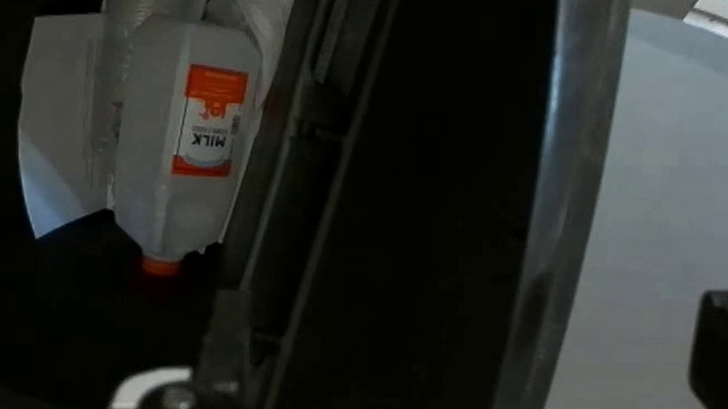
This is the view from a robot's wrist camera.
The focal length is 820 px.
[request] Estimate how far from the lens the spot at (667,282) is. Tell me briefly.
[reply] Along the camera's viewing axis, the spot at (667,282) is 0.470 m out.
[request] Estimate how far from the lens the spot at (624,82) is. Tell me briefly.
[reply] Along the camera's viewing axis, the spot at (624,82) is 0.442 m out.
[request] Estimate how far from the lens the spot at (724,222) is. Tell me briefly.
[reply] Along the camera's viewing axis, the spot at (724,222) is 0.465 m out.
[request] Estimate how far from the lens the spot at (175,211) is. Tell me briefly.
[reply] Along the camera's viewing axis, the spot at (175,211) is 0.779 m out.
[request] Estimate how far from the lens the spot at (254,124) is. Tell me briefly.
[reply] Along the camera's viewing axis, the spot at (254,124) is 0.798 m out.
[request] Estimate how far from the lens the spot at (152,119) is. Tell me briefly.
[reply] Along the camera's viewing axis, the spot at (152,119) is 0.758 m out.
